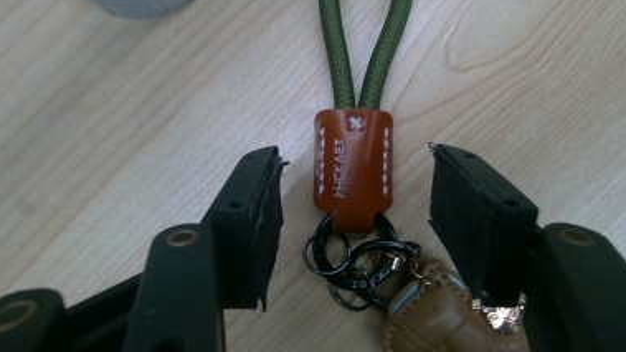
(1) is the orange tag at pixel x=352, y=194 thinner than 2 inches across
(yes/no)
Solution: yes
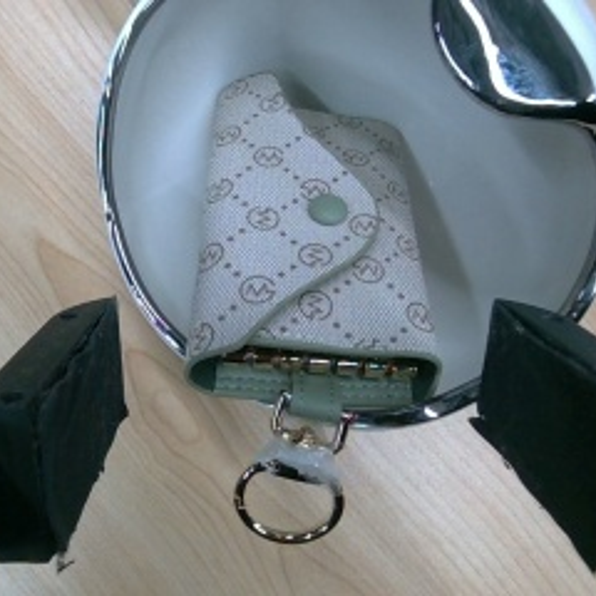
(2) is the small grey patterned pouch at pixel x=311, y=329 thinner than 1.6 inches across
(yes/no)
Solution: no
